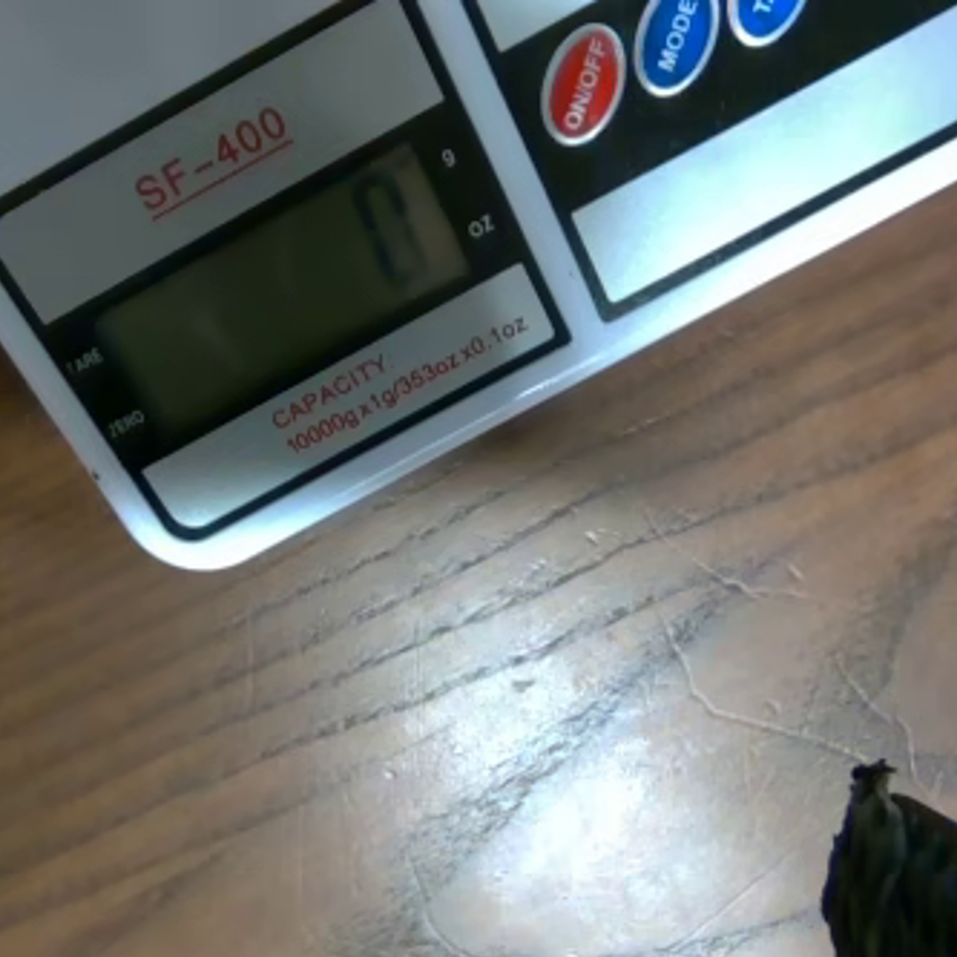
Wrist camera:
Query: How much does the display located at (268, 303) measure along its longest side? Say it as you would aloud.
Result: Two inches.
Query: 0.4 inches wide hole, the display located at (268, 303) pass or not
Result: No.
